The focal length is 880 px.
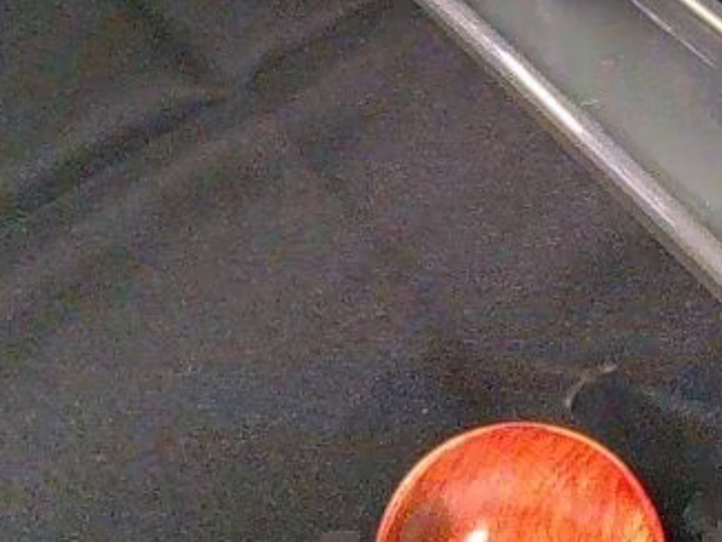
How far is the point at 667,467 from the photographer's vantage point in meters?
0.20

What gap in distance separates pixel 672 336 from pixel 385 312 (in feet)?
0.24

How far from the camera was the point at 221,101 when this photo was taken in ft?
0.89

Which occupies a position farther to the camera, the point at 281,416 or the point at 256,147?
the point at 256,147

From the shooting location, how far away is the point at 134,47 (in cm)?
28.6

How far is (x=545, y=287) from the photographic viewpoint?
0.23m

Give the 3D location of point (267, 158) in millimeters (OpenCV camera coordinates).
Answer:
(-27, -33, 260)

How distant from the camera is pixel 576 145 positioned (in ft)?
0.77

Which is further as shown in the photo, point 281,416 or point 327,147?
point 327,147

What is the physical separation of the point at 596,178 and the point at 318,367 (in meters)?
0.09

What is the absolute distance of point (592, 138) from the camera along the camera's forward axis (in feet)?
0.76

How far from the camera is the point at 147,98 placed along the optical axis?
0.907 ft

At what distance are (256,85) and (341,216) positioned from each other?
0.06 meters

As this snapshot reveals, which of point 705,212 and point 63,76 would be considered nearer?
point 705,212

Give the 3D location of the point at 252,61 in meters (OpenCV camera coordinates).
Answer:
(-0.033, -0.066, 0.278)

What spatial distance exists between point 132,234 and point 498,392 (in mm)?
112

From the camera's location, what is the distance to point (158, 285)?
248 millimetres

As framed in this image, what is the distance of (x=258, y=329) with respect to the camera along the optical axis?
0.24m

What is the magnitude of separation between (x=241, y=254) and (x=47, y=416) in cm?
6.3

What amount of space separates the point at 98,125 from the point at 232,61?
0.146 feet

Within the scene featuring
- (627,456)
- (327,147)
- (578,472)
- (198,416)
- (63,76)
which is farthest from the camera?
(63,76)

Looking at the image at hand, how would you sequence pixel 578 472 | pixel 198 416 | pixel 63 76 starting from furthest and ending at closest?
pixel 63 76 → pixel 198 416 → pixel 578 472

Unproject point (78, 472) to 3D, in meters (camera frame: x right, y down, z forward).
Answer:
(-0.068, 0.049, 0.228)
